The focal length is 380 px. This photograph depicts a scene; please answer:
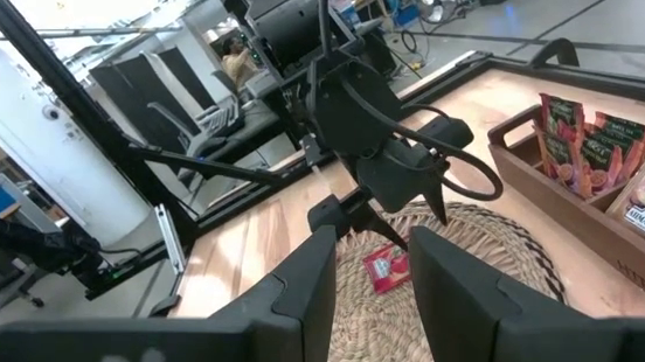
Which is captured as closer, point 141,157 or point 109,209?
point 141,157

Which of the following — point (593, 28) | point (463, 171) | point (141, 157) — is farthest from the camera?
point (593, 28)

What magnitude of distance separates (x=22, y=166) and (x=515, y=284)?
14.536ft

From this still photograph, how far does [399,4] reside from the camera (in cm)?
460.4

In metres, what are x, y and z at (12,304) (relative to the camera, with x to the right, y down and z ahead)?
(-2.940, 1.168, 3.712)

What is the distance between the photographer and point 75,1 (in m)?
3.653

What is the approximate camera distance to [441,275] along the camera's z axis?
8.1 cm

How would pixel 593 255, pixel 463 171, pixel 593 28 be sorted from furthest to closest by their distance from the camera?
pixel 593 28
pixel 463 171
pixel 593 255

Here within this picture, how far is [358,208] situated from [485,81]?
488 mm

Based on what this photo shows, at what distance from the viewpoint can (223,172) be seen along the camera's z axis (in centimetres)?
77.8

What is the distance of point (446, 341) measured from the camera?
0.079m

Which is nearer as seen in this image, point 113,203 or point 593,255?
point 593,255

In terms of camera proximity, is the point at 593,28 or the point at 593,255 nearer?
the point at 593,255

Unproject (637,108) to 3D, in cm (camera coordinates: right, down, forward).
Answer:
(36.8, -8.5, 42.5)

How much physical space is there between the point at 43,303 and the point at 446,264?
4381mm

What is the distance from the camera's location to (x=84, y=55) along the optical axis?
12.316 ft

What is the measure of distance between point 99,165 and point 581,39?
426.8 cm

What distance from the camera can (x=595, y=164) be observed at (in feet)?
1.021

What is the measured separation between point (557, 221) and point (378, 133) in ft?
0.699

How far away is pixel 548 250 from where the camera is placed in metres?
0.336

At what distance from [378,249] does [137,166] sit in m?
0.530

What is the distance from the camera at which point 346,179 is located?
0.676 m

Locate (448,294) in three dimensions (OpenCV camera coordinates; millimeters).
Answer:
(26, 23, 78)
